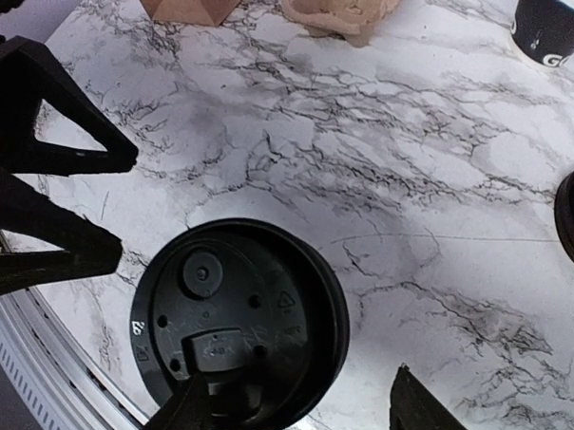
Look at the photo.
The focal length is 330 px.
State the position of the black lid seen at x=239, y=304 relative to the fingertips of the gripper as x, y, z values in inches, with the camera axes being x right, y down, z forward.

(-0.9, -0.9, 1.0)

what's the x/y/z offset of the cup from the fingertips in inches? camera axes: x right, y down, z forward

(8.5, -8.7, 3.7)

